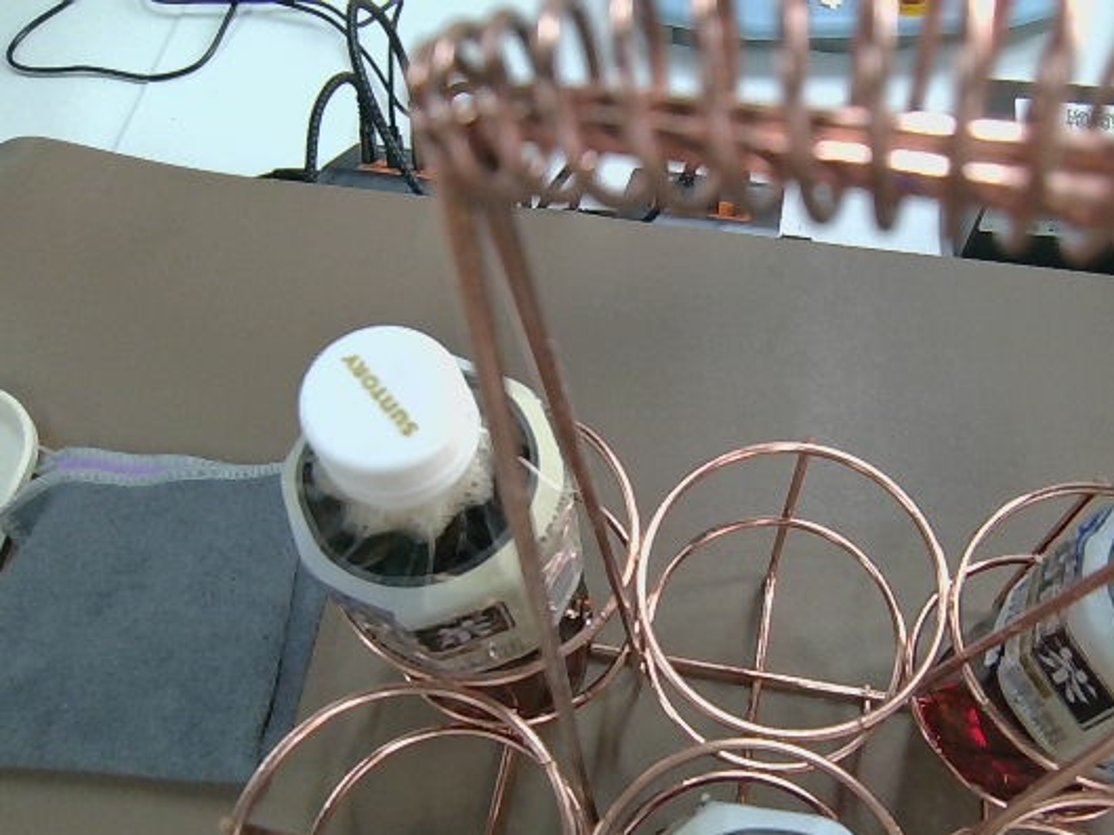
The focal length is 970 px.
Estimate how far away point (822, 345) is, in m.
0.432
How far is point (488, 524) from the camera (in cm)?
20.9
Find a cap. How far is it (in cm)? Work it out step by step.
Location: (389, 415)
Opposite edges: (348, 335), (430, 498)
Size in the image = sqrt((430 - 348)**2 + (498 - 335)**2) = 182 px
Real size ~ 3.5 cm
Depth = focal length * real size / size in the image = 970 * 3.5 / 182 = 18.7 cm
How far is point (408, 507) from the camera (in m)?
0.193
